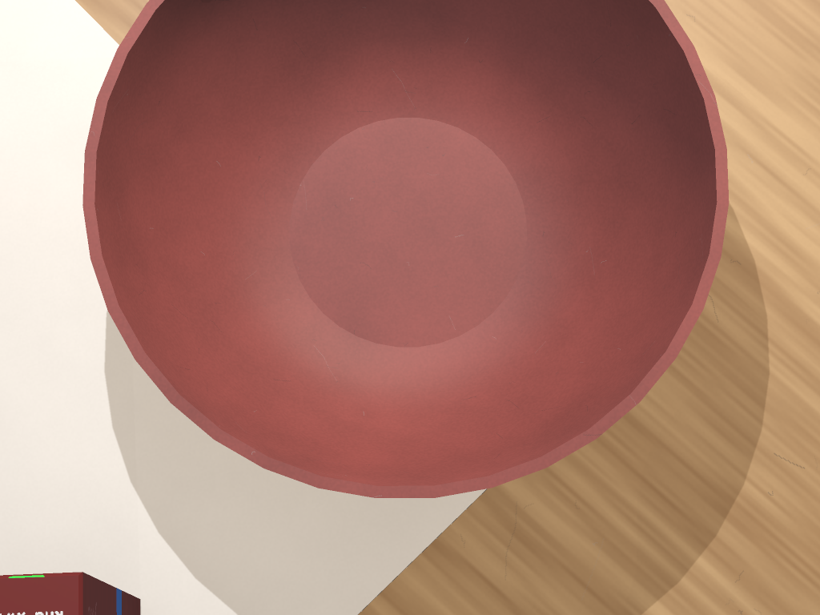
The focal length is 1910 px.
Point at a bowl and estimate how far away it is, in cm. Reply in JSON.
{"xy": [405, 227], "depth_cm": 53.0}
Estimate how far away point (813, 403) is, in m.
0.523
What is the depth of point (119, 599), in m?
0.478
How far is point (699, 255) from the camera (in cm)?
47.9
